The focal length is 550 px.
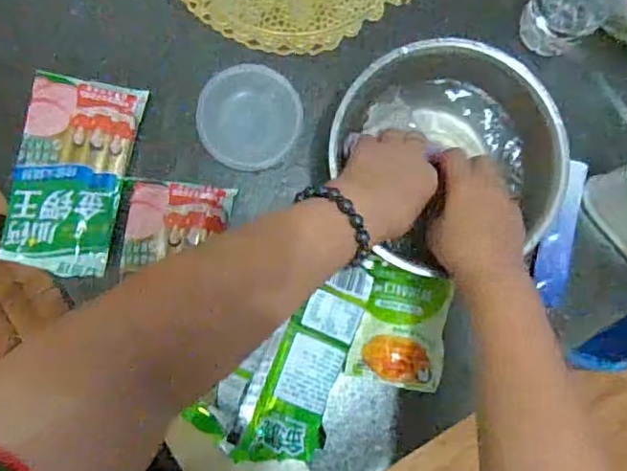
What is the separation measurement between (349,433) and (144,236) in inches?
10.59

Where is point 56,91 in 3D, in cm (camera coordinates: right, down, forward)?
(-23.6, -13.2, 50.2)

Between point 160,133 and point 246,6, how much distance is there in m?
0.156

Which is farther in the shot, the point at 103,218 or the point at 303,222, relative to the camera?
the point at 103,218

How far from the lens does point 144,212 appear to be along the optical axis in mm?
501

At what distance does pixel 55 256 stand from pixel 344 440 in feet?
1.053

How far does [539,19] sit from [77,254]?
50.7 cm

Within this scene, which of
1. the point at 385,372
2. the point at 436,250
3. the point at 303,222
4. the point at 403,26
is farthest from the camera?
the point at 403,26

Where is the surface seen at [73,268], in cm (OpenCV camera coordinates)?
(-22.0, 3.0, 49.4)

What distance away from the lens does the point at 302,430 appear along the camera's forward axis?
474 mm

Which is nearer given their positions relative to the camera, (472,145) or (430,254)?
(430,254)

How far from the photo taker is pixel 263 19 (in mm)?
562

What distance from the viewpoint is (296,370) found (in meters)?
0.475

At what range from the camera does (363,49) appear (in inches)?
22.47

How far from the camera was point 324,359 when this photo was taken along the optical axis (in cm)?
48.4

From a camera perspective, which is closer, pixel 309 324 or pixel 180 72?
pixel 309 324

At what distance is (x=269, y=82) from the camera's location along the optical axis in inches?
20.49

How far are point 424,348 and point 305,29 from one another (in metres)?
0.338

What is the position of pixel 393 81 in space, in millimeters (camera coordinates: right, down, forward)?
(75, -144, 530)

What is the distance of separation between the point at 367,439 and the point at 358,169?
0.258 metres

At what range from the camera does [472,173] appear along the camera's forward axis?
1.552 ft

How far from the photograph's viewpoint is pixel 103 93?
514 millimetres

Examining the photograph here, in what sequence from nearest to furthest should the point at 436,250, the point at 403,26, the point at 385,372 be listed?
the point at 436,250 < the point at 385,372 < the point at 403,26
